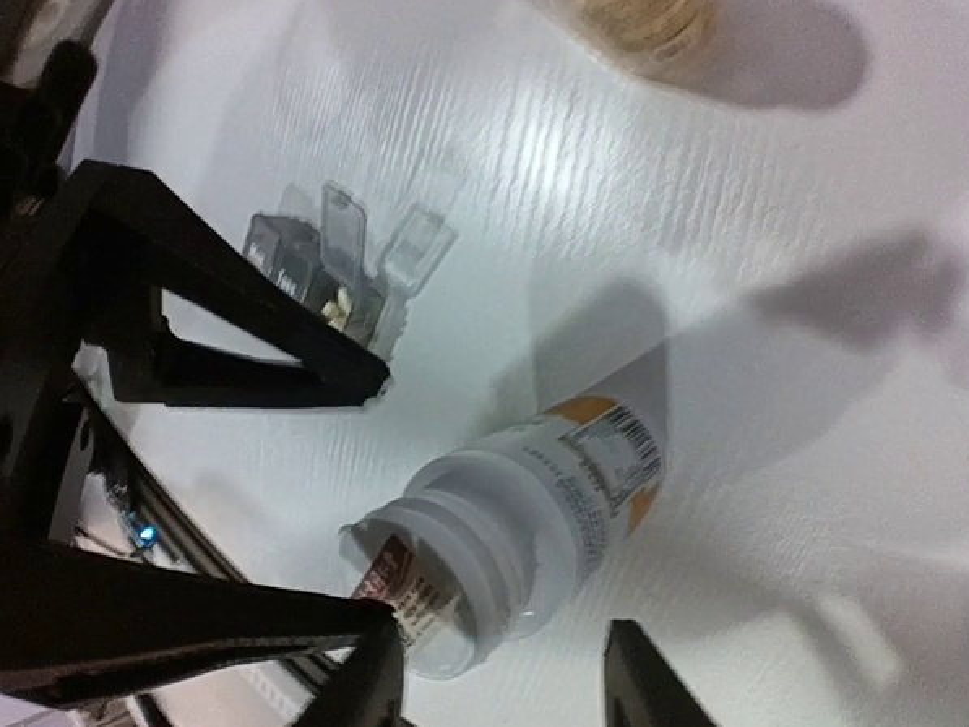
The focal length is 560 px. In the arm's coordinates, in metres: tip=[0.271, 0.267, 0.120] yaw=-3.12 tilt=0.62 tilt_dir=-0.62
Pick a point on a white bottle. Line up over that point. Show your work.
White bottle: at (507, 523)
Spot straight below the gripper: (578, 576)
Gap right in the image ≈ -0.012 m
Gap up in the image ≈ 0.016 m
Image right, in the arm's axes = (cos(yaw), sin(yaw)) = (cos(-3.12), sin(-3.12)) = (-1.000, -0.022)
Image up, in the arm's axes = (-sin(yaw), cos(yaw)) = (0.022, -1.000)
Move = gap right × image right + gap up × image up = -0.012 × (-1.000, -0.022) + 0.016 × (0.022, -1.000) = (0.012, -0.016) m
Goal = tip + move = (0.271, 0.267) + (0.012, -0.016) = (0.283, 0.251) m
Distance to move = √(0.012² + (-0.016)²) = 0.02000 m
Lined up before moving (within 0.02 m)? 0.02000 ≥ 0.02, so no
